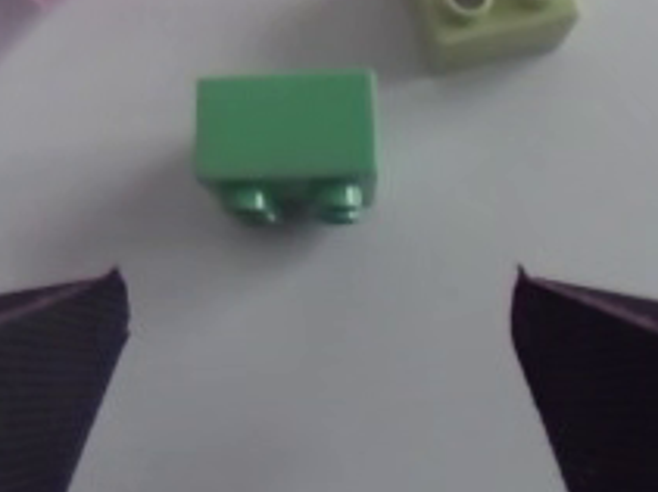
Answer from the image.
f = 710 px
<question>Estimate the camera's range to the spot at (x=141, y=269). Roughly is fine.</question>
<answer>about 15 centimetres</answer>
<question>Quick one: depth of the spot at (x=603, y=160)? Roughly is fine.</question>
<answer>about 15 centimetres</answer>
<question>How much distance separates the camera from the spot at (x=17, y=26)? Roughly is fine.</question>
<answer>about 16 centimetres</answer>
